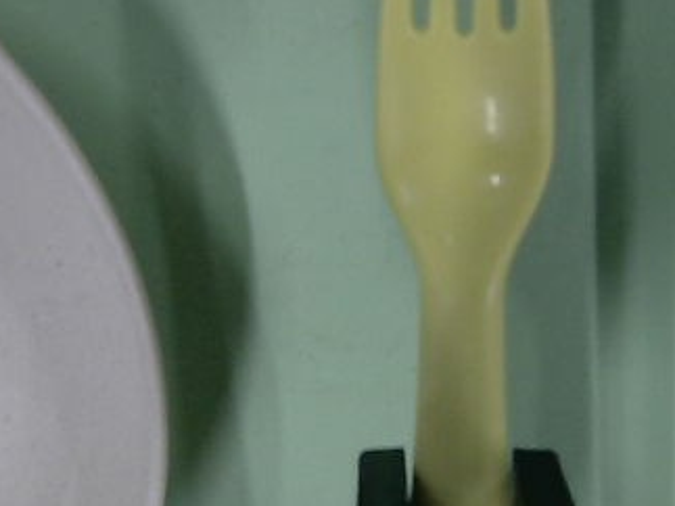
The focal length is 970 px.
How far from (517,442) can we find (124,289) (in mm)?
87

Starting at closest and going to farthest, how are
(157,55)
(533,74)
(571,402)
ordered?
(533,74) → (157,55) → (571,402)

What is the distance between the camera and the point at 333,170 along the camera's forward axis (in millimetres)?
185

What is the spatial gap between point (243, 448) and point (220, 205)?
5.1cm

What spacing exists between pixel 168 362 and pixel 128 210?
3.2cm

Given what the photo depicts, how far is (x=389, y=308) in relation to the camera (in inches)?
7.65

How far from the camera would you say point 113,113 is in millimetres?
182

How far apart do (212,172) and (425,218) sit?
52 mm

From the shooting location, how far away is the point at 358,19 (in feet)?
0.579

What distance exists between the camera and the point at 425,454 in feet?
0.502

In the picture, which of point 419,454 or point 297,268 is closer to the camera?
point 419,454

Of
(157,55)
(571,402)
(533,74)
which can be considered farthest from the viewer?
(571,402)

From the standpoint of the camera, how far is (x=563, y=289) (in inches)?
7.61

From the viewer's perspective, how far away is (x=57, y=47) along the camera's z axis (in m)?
0.178

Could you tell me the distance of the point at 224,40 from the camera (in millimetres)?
178

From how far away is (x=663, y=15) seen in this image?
17.3 centimetres

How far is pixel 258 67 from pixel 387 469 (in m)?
0.076

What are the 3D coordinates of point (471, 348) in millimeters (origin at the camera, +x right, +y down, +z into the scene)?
(21, 14, 150)

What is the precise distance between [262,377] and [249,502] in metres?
0.028

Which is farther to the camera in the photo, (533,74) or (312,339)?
(312,339)

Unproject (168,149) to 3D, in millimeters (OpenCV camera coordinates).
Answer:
(-32, -20, 184)

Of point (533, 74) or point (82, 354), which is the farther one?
point (82, 354)

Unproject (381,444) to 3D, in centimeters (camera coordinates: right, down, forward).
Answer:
(0.9, 3.9, 20.4)
